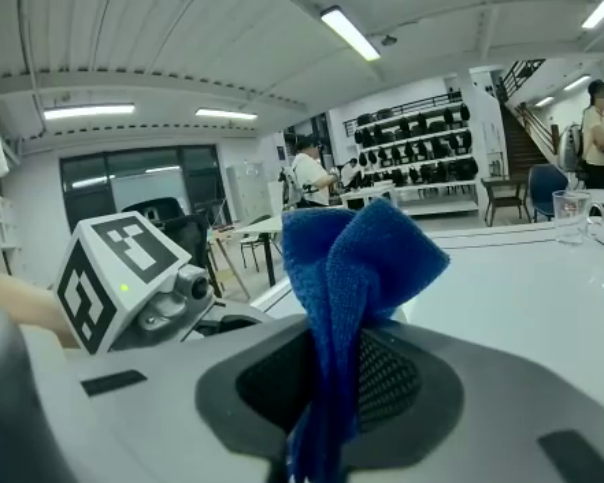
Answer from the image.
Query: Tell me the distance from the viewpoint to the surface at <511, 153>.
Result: Roughly 158.3in
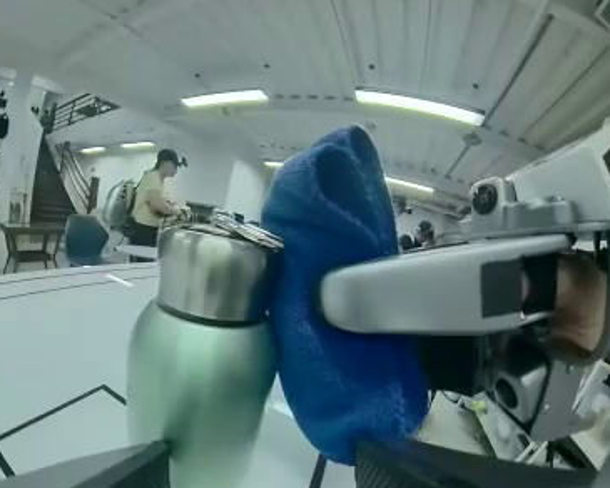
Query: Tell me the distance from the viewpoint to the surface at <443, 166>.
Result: Roughly 167.5in
